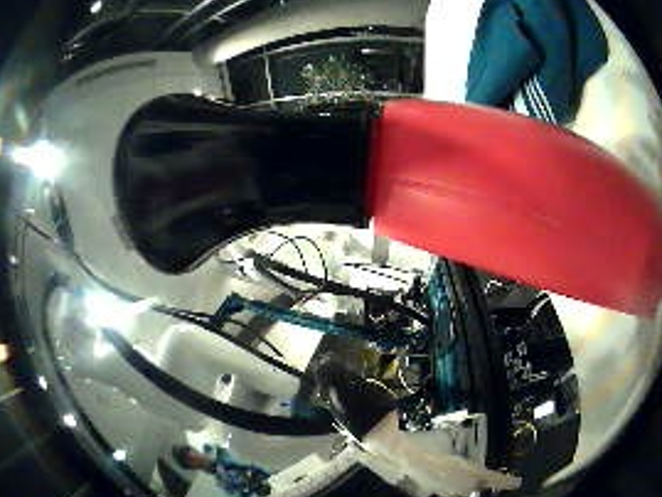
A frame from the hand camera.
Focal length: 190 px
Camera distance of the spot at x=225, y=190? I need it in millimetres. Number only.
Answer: 31
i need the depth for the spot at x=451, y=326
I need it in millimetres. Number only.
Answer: 290
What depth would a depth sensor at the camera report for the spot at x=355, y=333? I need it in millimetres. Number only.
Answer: 689
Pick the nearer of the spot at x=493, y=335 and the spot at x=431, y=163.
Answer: spot at x=431, y=163
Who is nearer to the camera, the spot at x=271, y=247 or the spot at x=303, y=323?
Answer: spot at x=271, y=247
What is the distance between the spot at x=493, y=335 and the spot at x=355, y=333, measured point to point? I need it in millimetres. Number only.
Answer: 537
